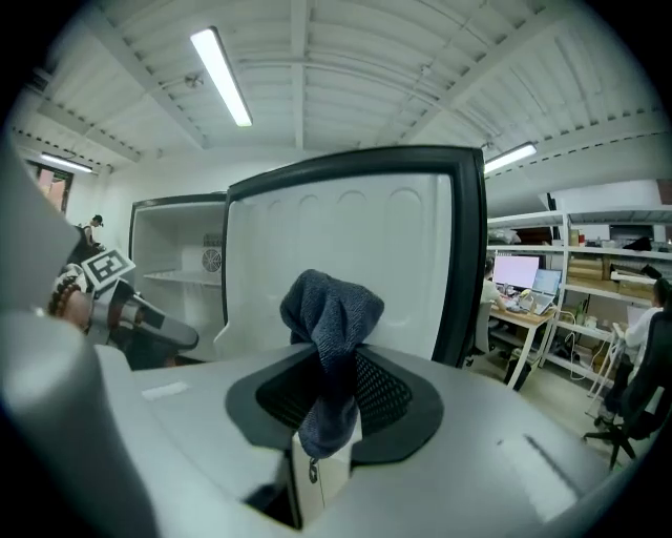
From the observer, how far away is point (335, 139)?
2.130 metres

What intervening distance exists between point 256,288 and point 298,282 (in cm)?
18.0

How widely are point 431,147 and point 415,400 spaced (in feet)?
0.670

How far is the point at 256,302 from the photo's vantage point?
25.3 centimetres

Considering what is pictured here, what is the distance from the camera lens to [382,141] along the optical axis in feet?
6.872

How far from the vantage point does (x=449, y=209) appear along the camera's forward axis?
0.133m

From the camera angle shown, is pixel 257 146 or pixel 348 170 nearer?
pixel 348 170

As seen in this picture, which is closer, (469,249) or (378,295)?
(469,249)

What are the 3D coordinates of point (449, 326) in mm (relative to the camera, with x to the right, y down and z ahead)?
(114, 61, 137)

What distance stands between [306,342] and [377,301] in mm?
57

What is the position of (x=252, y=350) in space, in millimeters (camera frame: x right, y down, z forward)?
(-169, 166, 268)

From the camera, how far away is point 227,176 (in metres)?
2.007

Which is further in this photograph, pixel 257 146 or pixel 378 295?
pixel 257 146

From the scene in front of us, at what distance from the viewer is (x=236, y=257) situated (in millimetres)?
261

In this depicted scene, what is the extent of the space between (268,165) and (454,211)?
9.152 feet

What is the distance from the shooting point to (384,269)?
0.169 metres

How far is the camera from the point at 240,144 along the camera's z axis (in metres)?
2.042

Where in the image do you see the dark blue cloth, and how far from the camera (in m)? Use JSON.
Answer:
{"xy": [333, 311], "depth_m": 0.101}
